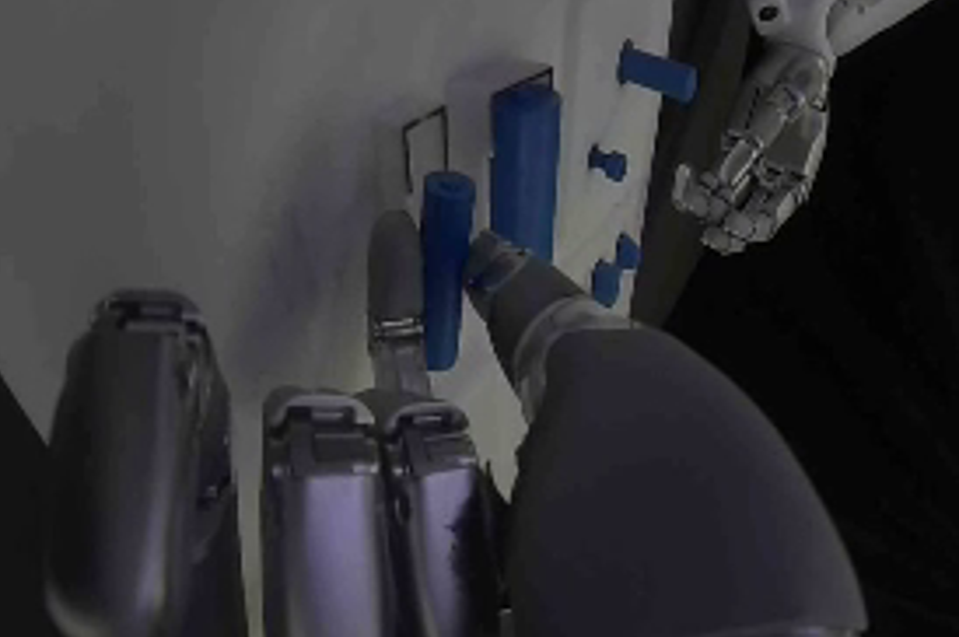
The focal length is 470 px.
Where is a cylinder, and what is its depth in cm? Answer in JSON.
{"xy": [526, 117], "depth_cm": 16.1}
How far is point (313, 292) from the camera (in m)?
0.151
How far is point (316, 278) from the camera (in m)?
0.150
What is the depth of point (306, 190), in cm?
13.5
